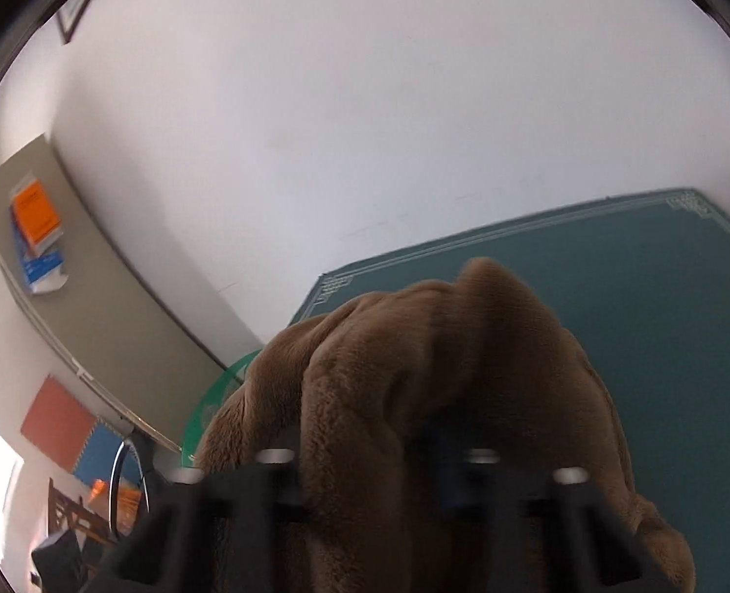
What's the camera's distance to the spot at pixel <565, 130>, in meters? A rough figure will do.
about 0.37m

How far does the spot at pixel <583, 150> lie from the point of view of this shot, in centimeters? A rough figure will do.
about 38cm

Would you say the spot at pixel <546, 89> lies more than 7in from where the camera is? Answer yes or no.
yes

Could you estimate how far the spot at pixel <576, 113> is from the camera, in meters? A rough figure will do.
about 0.34m

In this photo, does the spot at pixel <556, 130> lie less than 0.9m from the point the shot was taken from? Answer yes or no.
yes

